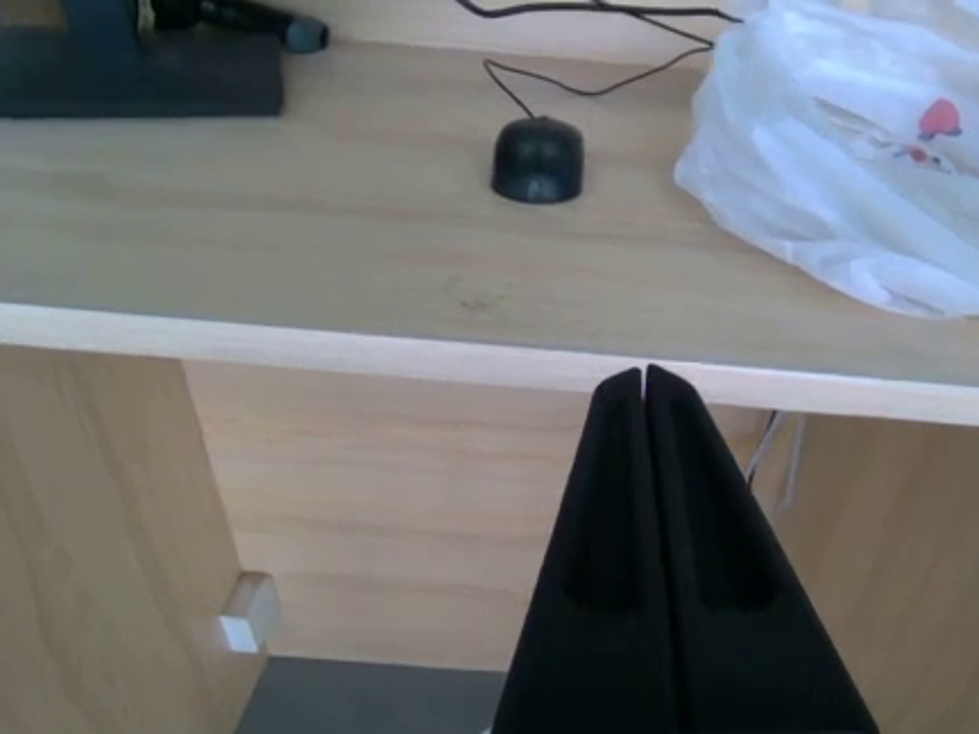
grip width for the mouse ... 48 millimeters.
